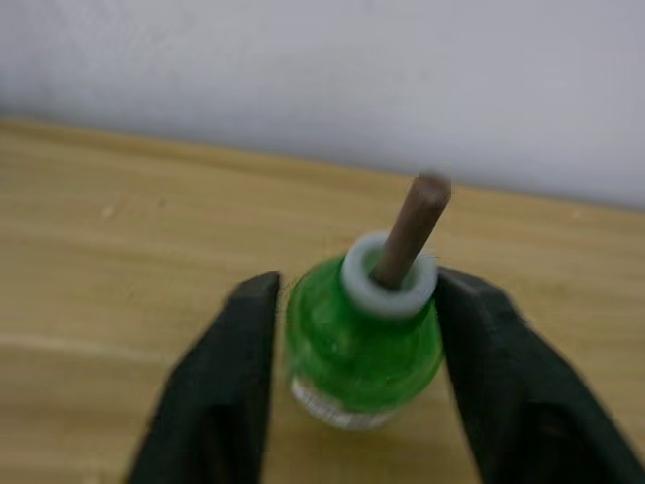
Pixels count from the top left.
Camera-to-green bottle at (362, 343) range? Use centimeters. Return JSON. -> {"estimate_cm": 8.9}
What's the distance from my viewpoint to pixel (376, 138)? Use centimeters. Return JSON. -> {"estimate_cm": 26.3}
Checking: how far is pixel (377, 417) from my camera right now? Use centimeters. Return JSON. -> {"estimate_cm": 10.3}
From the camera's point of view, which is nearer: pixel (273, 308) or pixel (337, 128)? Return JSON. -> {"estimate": "pixel (273, 308)"}
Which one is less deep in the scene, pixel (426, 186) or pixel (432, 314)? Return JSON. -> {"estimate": "pixel (426, 186)"}
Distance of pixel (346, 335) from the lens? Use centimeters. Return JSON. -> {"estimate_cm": 9.0}
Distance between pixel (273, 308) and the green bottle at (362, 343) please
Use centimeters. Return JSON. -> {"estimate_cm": 2.4}
